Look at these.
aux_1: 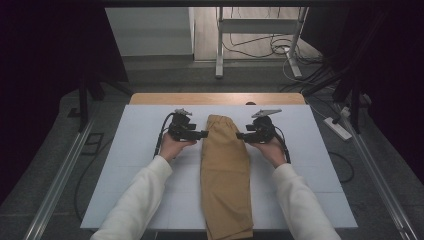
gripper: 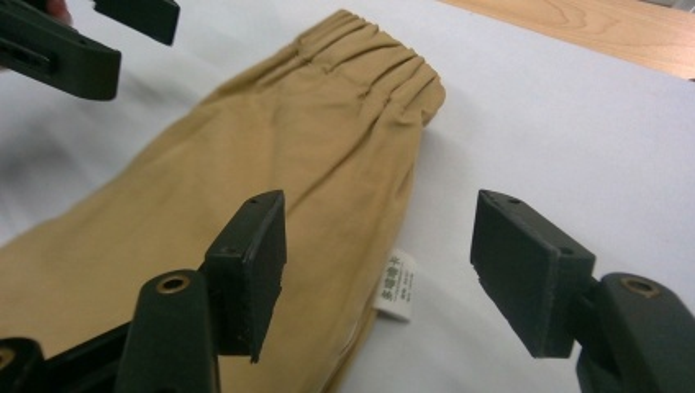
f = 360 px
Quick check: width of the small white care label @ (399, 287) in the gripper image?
Just about 1.3 cm.
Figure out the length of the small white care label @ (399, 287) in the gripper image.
Roughly 2.9 cm.
